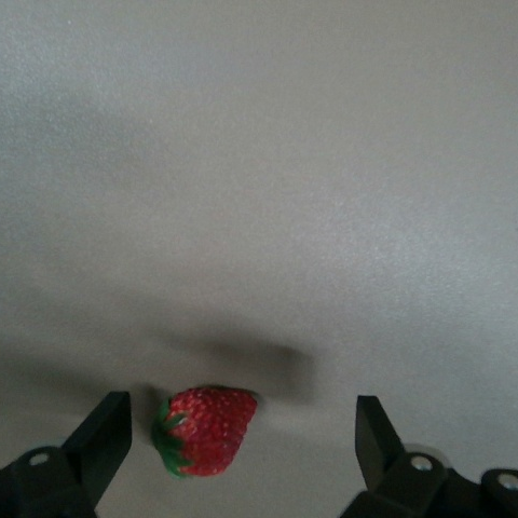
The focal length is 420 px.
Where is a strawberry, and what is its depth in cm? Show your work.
Position in the image: (200, 423)
Endpoints: (152, 432), (245, 432)
Span in pixels = 245 - 152 = 93 px
True span ≈ 3.4 cm
Distance from the camera = focal length * true span / span in pixels = 420 * 3.4 / 93 = 15.4 cm
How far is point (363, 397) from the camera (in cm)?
14.7
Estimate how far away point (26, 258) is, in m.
0.148
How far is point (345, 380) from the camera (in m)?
0.174
